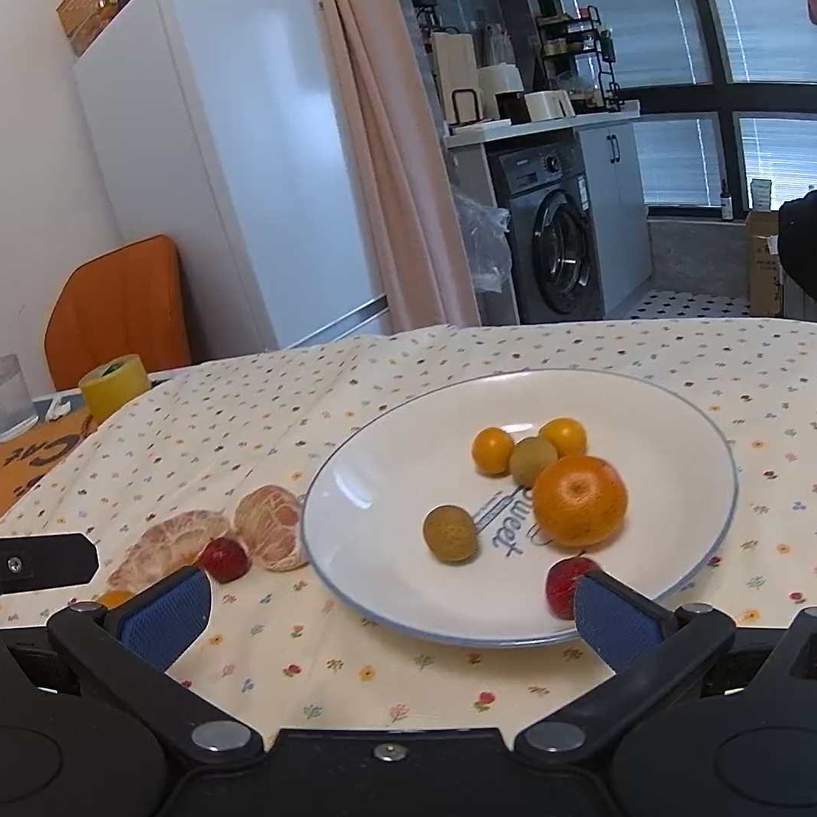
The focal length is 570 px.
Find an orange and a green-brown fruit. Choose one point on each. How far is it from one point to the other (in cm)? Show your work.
Orange: at (578, 495), depth ≈ 23.5 cm
Green-brown fruit: at (451, 536), depth ≈ 25.9 cm
Offset across the image ≈ 5.7 cm
Depth offset = 25.9 − 23.5 = 2.4 cm
Total distance = √(offset across the image² + depth offset²) = √(5.7² + 2.4²) = 6.2 cm
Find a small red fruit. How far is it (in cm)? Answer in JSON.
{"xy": [562, 578], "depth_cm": 21.3}
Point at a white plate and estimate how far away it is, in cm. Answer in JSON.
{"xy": [405, 464], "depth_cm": 32.7}
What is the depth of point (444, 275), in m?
1.33
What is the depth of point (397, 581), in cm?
26.0
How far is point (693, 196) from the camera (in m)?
2.28
